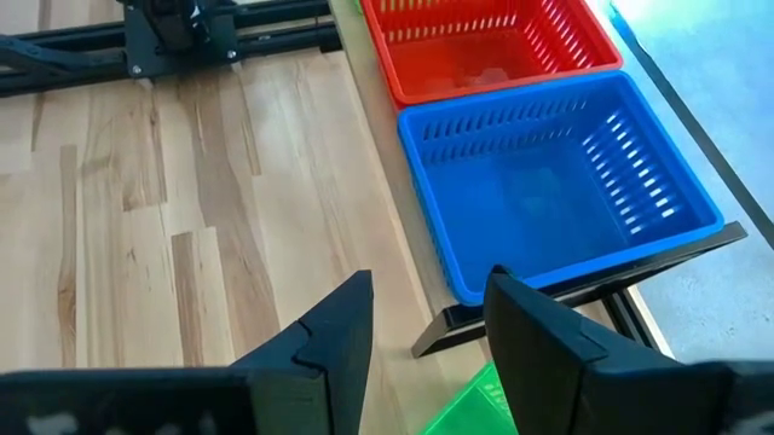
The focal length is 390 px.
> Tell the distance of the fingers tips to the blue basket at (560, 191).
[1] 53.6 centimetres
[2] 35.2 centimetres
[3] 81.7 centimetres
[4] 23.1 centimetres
4
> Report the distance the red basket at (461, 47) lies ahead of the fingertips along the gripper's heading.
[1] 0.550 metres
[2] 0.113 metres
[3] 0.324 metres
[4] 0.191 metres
3
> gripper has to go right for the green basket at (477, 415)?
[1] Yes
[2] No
1
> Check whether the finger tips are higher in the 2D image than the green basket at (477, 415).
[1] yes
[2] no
1
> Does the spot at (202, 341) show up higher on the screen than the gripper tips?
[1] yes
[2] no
2
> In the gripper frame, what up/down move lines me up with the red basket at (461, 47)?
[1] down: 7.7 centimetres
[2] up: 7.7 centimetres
2
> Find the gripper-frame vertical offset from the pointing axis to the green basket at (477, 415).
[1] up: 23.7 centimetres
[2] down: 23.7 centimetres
2
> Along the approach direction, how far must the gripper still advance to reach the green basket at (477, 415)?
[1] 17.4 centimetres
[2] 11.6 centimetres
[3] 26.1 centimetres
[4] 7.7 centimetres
1
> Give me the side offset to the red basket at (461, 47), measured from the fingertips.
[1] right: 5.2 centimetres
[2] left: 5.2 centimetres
1
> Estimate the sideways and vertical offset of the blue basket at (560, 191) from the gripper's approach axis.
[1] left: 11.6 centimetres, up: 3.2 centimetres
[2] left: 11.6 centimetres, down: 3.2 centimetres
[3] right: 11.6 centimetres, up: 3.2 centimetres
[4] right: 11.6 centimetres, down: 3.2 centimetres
4
